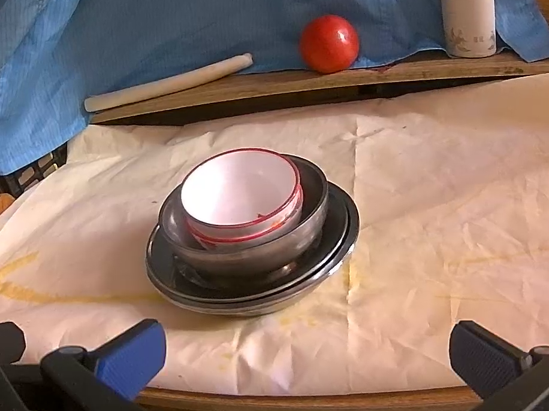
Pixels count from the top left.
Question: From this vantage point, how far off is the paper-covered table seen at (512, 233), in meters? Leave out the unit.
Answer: 0.332

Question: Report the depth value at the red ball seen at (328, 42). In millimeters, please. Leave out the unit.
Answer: 489

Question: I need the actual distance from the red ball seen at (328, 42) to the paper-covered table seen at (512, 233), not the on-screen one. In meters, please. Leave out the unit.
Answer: 0.301

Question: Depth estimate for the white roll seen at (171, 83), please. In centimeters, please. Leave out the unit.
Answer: 55.2

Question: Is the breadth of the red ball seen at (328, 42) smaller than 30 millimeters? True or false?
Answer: false

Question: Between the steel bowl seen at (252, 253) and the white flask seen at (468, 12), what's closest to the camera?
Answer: steel bowl

